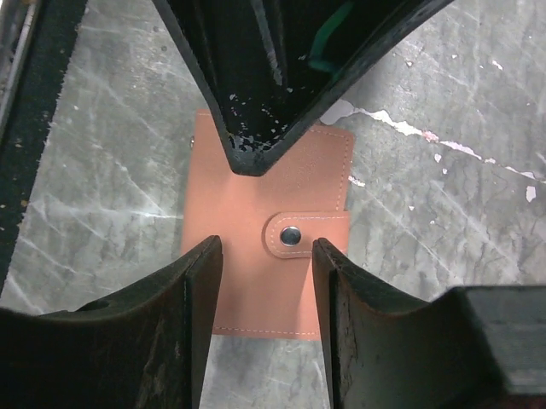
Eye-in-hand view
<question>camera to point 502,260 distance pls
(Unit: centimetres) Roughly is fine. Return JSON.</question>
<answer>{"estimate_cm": 19}</answer>
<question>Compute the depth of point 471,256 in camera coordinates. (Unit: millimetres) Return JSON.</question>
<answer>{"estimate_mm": 190}</answer>
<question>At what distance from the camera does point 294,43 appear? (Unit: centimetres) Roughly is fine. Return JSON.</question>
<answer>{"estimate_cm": 8}</answer>
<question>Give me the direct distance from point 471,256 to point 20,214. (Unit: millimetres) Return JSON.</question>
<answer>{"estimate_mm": 254}</answer>
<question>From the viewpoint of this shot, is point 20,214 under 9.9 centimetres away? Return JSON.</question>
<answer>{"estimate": false}</answer>
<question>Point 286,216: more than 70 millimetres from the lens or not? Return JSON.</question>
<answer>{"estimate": true}</answer>
